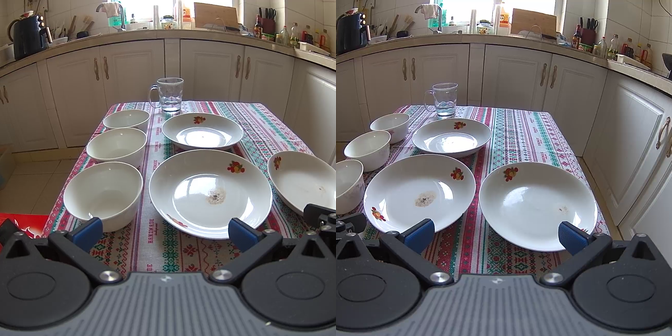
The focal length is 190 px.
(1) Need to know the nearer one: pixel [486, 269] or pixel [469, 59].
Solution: pixel [486, 269]
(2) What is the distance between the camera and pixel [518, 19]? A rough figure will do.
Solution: 45 in
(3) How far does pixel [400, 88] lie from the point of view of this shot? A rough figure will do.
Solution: 41 in
